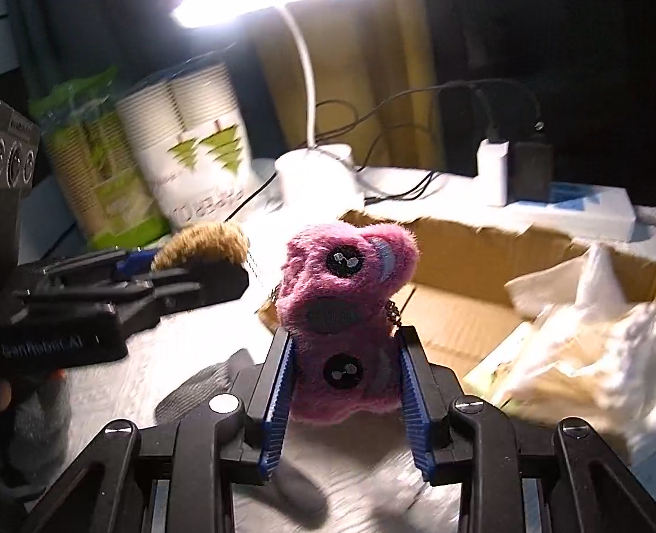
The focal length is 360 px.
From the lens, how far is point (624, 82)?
0.380 m

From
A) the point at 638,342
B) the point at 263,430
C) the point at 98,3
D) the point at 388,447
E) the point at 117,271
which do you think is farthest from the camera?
the point at 98,3

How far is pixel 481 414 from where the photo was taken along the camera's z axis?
7.3 cm

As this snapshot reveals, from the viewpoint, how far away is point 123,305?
0.121m

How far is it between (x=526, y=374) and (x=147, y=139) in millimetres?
436

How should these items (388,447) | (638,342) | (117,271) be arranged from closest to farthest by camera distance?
1. (638,342)
2. (117,271)
3. (388,447)

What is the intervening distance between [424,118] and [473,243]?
0.368 metres

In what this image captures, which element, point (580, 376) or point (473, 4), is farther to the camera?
point (473, 4)

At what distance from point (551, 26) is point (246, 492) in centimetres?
68.8

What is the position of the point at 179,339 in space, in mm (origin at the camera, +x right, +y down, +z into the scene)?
(-142, 72, 322)

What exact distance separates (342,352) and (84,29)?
0.752 metres

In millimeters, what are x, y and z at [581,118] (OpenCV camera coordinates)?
(427, -244, 461)

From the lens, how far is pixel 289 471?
199mm

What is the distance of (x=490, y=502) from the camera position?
50 mm

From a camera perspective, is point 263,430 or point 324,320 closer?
point 263,430

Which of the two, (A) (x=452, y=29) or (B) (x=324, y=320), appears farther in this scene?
(A) (x=452, y=29)

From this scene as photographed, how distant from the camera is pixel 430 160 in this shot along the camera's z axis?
1.936ft

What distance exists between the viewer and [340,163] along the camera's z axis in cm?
40.4

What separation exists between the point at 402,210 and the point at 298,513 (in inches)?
13.29

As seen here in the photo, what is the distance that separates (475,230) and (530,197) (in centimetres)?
13.4

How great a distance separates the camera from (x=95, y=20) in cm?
46.0

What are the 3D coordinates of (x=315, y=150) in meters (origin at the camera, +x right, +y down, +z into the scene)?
(-0.016, -0.140, 0.422)

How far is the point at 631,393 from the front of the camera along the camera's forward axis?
0.364ft
